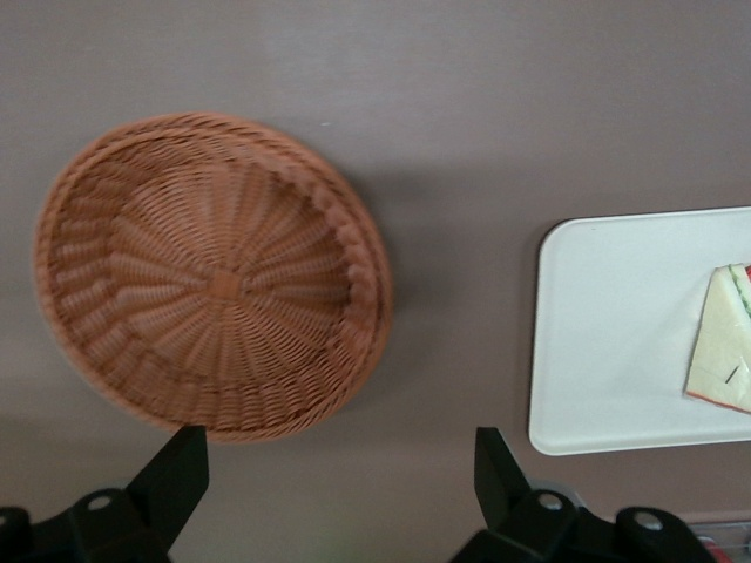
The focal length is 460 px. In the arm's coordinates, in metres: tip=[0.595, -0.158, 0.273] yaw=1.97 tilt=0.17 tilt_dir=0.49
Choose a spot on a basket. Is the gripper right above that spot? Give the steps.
Basket: at (212, 266)
Going straight down, the gripper lands at: (357, 259)
Gap right in the picture ≈ -0.132 m
Gap up in the picture ≈ -0.012 m
Picture right, in the arm's axes = (cos(yaw), sin(yaw)) = (cos(1.97), sin(1.97)) = (-0.389, 0.921)
Picture up, in the arm's axes = (-sin(yaw), cos(yaw)) = (-0.921, -0.389)
Move = gap right × picture right + gap up × picture up = -0.132 × (-0.389, 0.921) + (-0.012) × (-0.921, -0.389) = (0.062, -0.117) m
Goal = tip + move = (0.595, -0.158) + (0.062, -0.117) = (0.657, -0.275) m
Length of the move = √(0.062² + (-0.117)²) = 0.132 m
Lined up (within 0.02 m)? 0.132 ≥ 0.02, so no
